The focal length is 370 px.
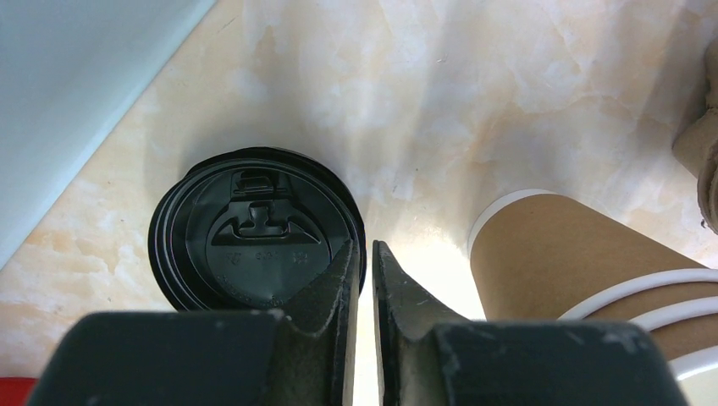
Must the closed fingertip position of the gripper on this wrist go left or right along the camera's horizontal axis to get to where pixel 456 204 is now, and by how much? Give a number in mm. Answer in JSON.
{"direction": "right", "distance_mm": 47}

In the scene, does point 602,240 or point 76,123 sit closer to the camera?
point 602,240

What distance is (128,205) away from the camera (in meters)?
0.182

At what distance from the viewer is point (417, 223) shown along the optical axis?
0.193 metres

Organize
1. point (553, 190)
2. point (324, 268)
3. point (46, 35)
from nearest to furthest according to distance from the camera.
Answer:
point (324, 268) → point (46, 35) → point (553, 190)

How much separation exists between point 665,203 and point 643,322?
145 mm

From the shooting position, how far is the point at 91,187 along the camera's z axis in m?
0.177

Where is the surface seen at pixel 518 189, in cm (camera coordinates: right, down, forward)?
(7.9, -0.7, 18.8)

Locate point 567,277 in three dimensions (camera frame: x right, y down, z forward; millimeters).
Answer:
(65, 24, 117)

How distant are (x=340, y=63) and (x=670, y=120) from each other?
0.161 meters

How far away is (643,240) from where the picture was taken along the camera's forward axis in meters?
0.127

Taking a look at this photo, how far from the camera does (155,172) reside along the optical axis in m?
0.175

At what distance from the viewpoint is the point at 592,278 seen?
110 mm

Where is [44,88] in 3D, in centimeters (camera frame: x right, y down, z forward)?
(-13.9, -5.0, 15.6)

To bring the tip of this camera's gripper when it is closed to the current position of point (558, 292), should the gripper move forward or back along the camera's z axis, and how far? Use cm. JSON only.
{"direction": "back", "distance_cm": 3.4}

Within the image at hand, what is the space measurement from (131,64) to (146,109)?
1.9 centimetres

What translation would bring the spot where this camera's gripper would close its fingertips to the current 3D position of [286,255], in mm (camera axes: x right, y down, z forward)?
(-36, 5, 19)

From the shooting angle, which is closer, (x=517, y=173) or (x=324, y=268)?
(x=324, y=268)

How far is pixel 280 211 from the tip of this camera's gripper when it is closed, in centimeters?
4.3

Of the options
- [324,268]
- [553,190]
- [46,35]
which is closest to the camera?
[324,268]

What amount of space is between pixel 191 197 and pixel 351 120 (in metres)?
0.079

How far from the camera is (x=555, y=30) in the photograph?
0.157 m

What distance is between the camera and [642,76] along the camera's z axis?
16.6 centimetres

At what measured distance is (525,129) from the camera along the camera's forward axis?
175 millimetres

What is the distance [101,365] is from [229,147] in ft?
0.500

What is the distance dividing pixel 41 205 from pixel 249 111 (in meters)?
0.118

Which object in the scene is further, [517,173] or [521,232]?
[517,173]
